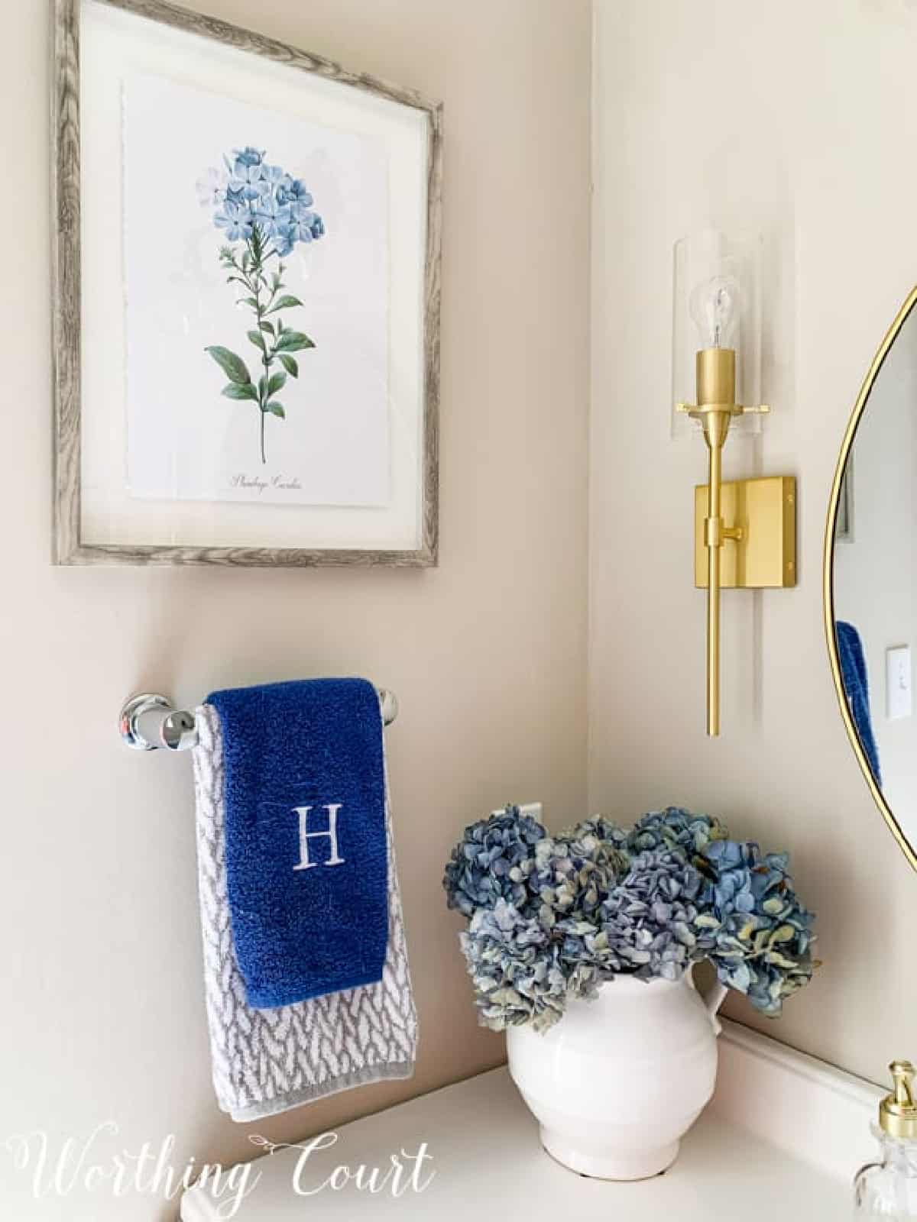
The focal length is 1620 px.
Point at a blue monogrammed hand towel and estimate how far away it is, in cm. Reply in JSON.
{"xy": [306, 836], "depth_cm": 137.5}
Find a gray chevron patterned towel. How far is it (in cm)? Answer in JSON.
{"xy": [302, 1028], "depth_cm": 137.4}
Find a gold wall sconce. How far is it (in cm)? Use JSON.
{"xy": [720, 413], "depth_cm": 144.5}
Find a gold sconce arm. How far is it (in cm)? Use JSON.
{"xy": [737, 531], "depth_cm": 148.8}
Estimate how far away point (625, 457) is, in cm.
164.0
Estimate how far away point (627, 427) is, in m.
1.635
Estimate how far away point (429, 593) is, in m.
1.555
